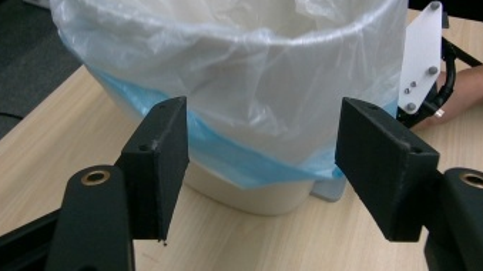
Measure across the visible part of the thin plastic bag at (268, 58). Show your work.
Real size ≈ 20.9 cm
Opposite edges: (79, 58), (401, 58)
Size in the image = 401 - 79 = 322 px
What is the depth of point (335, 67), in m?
0.146
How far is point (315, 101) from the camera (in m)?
0.155
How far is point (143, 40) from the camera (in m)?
0.155
